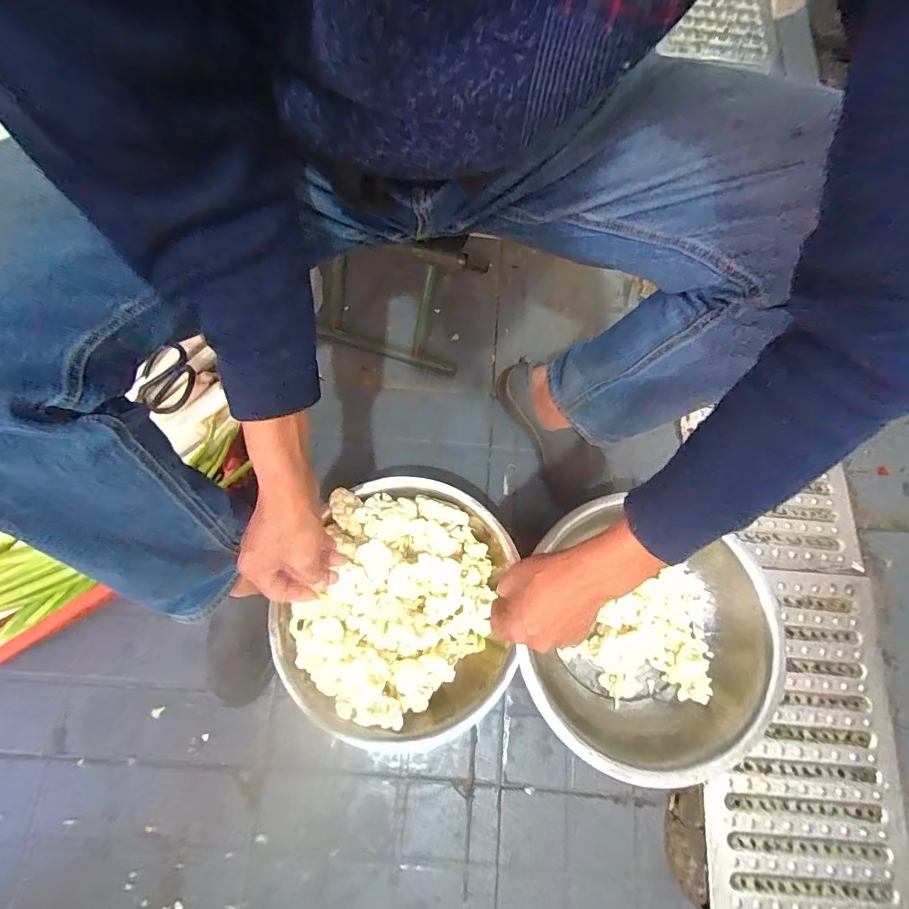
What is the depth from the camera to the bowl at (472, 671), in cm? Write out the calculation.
Edge pixels: (391, 475), (391, 753)
Actual span across the view: about 38.7 cm
Span in pixels = 753 - 475 = 278 px
Focal length: about 450 px
Depth = focal length * actual span / span in pixels = 450 * 38.7 / 278 = 62.6 cm
